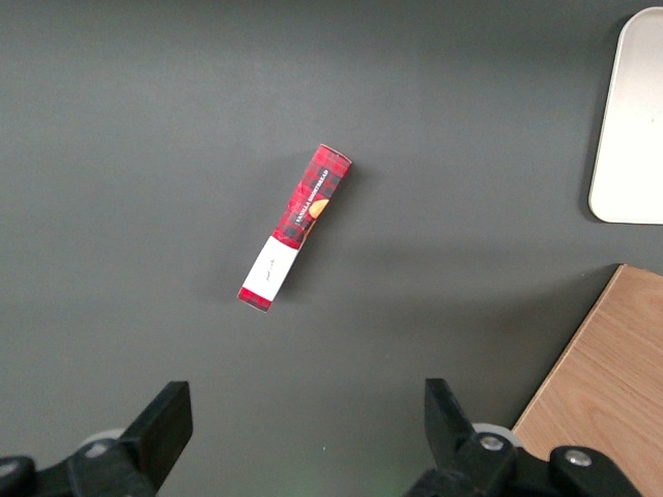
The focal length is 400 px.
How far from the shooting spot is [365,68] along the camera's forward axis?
0.52 m

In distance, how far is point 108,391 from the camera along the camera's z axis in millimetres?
626

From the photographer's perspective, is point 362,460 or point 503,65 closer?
point 503,65

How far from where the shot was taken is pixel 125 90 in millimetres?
522

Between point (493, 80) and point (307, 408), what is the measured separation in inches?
21.52

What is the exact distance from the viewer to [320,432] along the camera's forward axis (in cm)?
64.8

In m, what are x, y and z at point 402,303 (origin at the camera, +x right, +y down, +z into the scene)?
(0.100, 0.074, 0.594)

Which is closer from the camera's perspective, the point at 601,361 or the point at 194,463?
the point at 601,361

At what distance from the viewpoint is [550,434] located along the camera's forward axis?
56.5 cm

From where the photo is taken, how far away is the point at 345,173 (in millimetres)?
521

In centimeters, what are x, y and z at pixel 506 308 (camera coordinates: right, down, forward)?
(25.7, 8.1, 59.9)

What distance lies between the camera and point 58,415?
636 millimetres

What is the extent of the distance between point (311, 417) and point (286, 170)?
38.9cm

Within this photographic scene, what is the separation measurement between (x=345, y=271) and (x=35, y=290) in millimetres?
453

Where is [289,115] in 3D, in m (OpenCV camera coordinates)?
(-0.059, -0.183, 0.530)

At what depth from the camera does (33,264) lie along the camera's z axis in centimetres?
57.5

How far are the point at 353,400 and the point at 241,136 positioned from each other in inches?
16.92

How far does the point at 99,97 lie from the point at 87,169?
96mm

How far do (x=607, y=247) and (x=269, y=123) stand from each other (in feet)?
1.68

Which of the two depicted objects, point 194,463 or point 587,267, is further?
point 194,463

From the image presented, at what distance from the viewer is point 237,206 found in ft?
1.83
